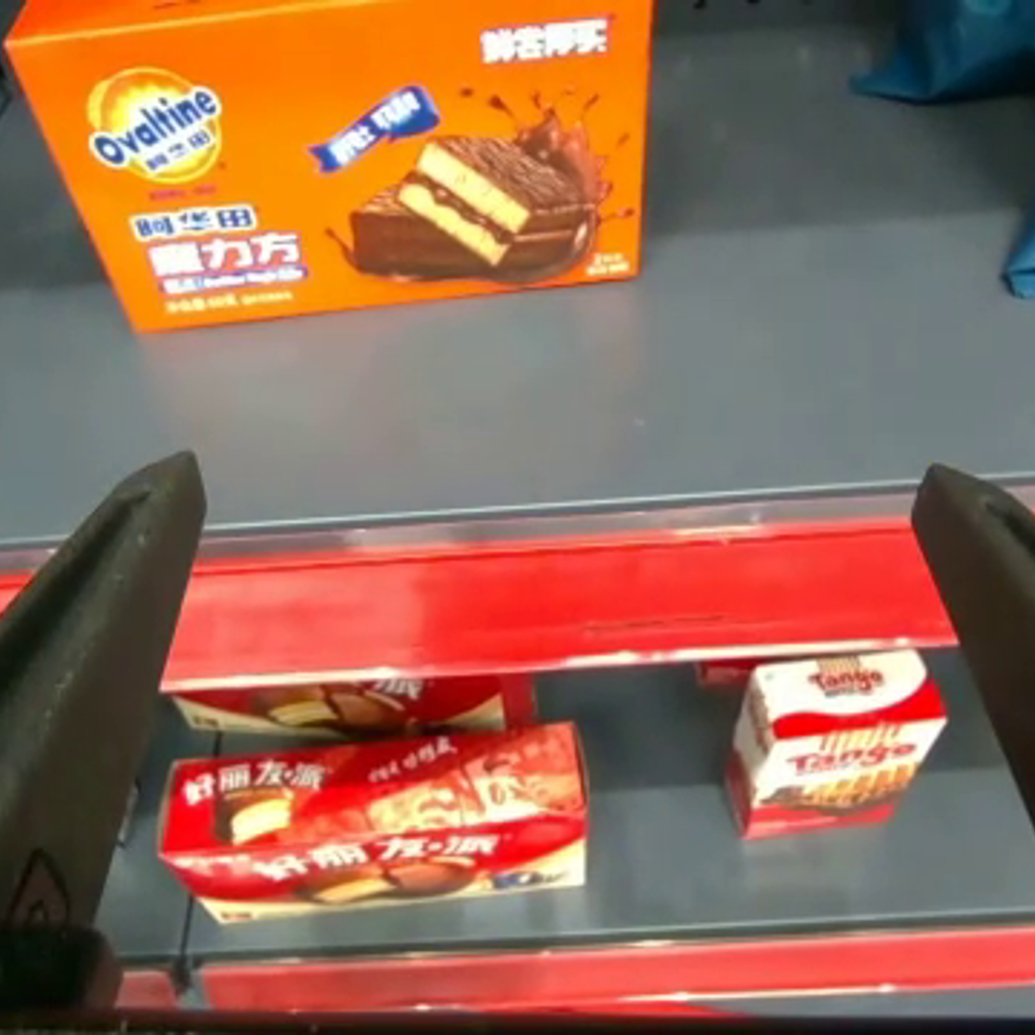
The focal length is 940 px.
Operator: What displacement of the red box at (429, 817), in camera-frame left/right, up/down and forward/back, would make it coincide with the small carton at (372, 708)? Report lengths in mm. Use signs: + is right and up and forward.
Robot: (-46, 40, 103)
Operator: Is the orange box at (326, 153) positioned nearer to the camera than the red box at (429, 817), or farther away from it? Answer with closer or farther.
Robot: closer
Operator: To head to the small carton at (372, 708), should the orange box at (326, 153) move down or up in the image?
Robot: down
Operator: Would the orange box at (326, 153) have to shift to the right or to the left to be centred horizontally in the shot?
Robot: right
